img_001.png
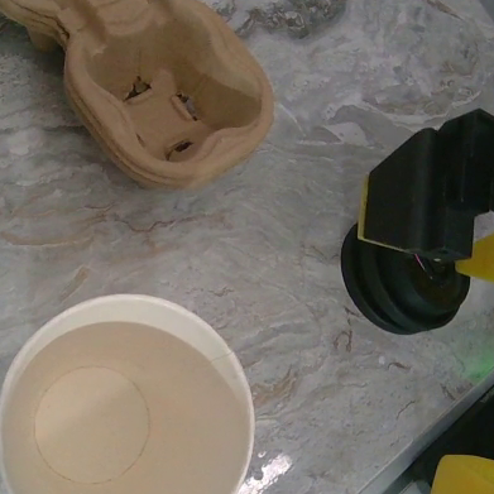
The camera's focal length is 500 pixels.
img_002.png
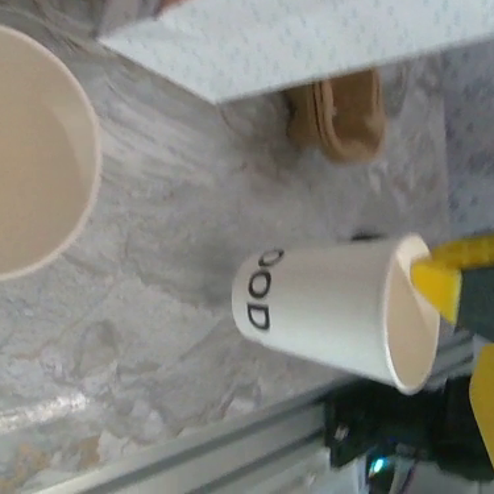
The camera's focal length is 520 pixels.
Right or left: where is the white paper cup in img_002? Right.
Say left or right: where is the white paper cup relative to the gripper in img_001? Left.
